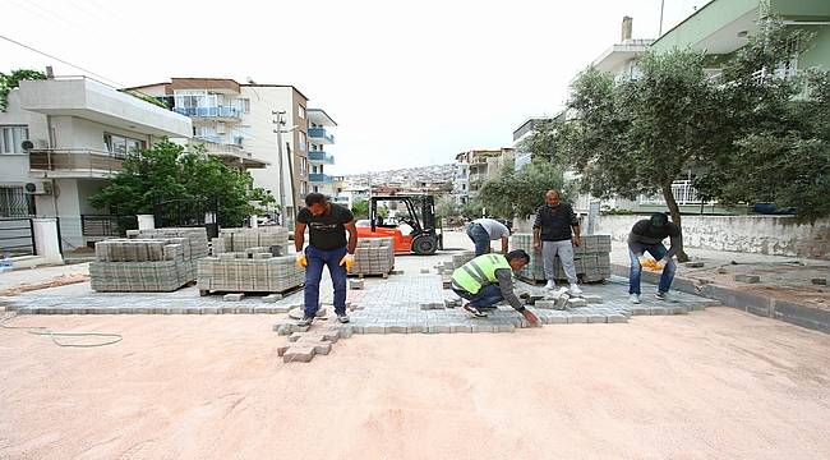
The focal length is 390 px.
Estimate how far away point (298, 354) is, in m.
3.666
